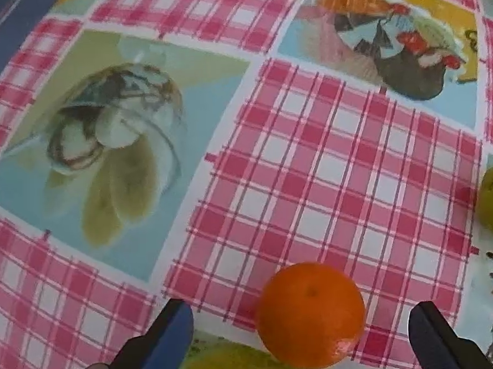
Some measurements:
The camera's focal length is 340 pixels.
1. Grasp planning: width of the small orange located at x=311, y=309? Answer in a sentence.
For the small orange located at x=311, y=309, the width is 3.5 cm.
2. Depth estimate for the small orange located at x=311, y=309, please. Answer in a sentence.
Seen from the camera, the small orange located at x=311, y=309 lies at a depth of 10.0 cm.
